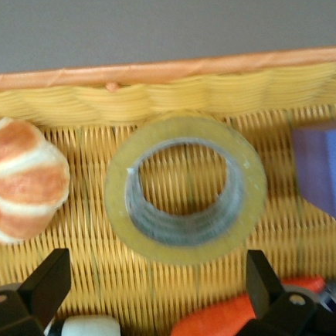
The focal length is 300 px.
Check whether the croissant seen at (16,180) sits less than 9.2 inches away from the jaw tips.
Yes
